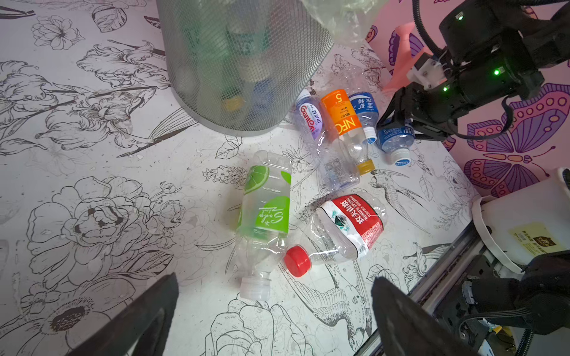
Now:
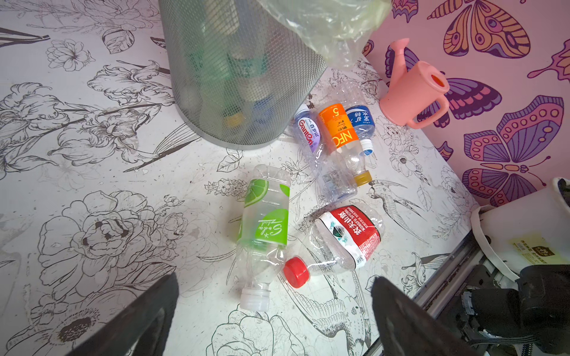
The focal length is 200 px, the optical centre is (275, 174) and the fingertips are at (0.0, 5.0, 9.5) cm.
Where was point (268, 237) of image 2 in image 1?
[269, 225]
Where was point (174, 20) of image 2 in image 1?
out of view
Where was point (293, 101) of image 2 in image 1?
[295, 83]
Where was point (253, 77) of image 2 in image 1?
[253, 55]
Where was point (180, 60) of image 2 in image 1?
[175, 37]
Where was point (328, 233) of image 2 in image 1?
[330, 222]
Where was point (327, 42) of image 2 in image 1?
[335, 14]
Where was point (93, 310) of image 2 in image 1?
[87, 299]
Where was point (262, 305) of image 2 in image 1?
[263, 294]
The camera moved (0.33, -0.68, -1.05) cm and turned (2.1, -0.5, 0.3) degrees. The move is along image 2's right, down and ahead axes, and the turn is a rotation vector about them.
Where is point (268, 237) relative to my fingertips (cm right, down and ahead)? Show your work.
In image 1: (269, 225)
Lens distortion: small
Corrected for the turn = (269, 225) rotated by (-2.1, 0.5, -0.3) degrees = (271, 233)
Parallax in y = 233 - 237 = -4 px, too small to triangulate
Depth ≈ 23.2 cm
Right of the camera ≈ -0.8 cm
Down from the camera ≈ 6.8 cm
From the fingertips = (right, down, depth) - fingertips = (-0.8, 6.8, 23.2) - (0.0, 5.0, 9.5) = (-0.8, 1.8, 13.7) cm
Between the fingers? no
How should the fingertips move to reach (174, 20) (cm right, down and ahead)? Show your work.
In image 1: out of view, so can't triangulate
Depth ≈ 20.3 cm
Right of the camera ≈ -10.2 cm
Down from the camera ≈ -14.7 cm
From the fingertips = (right, down, depth) - fingertips = (-10.2, -14.7, 20.3) - (0.0, 5.0, 9.5) = (-10.2, -19.7, 10.8) cm
Between the fingers? no
